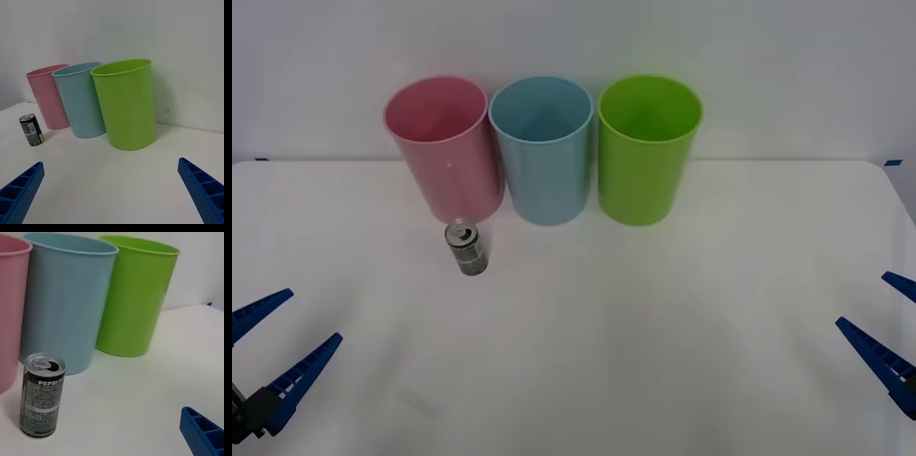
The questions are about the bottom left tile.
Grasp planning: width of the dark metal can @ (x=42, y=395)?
approx. 5.0 centimetres
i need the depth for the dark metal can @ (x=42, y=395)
approx. 37.1 centimetres
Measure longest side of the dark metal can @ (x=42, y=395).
approx. 11.1 centimetres
